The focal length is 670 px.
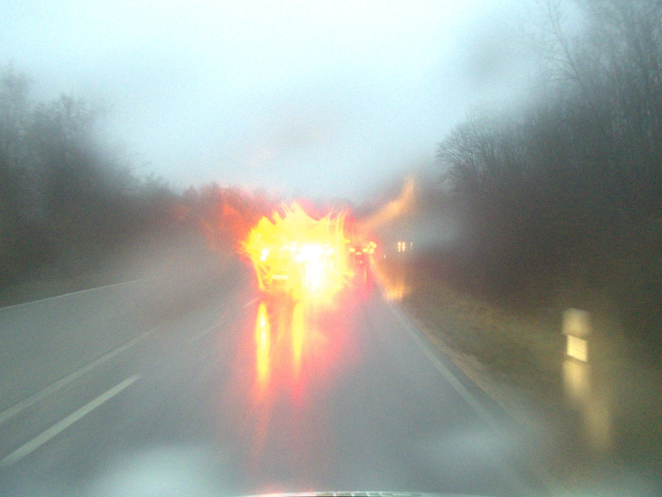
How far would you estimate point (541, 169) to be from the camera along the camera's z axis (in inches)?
878

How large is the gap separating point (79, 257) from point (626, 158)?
26.5 metres

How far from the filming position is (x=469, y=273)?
1337 inches

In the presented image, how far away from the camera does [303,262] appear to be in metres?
20.9

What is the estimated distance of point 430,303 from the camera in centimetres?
1846

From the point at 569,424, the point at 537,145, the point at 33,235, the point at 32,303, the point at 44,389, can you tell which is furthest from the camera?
the point at 33,235

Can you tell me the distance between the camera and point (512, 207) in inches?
1042

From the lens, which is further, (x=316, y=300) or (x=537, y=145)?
(x=537, y=145)

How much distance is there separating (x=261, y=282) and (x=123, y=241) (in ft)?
87.8

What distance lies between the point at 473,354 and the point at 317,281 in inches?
436

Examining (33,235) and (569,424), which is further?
(33,235)

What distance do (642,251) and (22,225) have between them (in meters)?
27.0

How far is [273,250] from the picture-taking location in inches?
830

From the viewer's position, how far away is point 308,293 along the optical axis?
2101cm

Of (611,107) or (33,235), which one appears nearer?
(611,107)

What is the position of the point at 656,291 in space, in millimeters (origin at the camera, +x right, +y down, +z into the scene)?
(6037, 761, 12346)

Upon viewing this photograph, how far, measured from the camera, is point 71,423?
5784mm

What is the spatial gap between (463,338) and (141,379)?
621 centimetres

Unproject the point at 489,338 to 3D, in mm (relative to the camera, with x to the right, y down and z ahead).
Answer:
(2712, 1462, 11431)

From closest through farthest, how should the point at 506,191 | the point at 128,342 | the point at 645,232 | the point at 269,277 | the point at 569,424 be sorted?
1. the point at 569,424
2. the point at 128,342
3. the point at 645,232
4. the point at 269,277
5. the point at 506,191

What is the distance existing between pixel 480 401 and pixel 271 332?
1449 cm

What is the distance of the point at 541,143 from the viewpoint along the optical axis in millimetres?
22958

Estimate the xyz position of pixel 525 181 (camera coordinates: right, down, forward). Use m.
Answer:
(7.85, -2.58, 26.93)
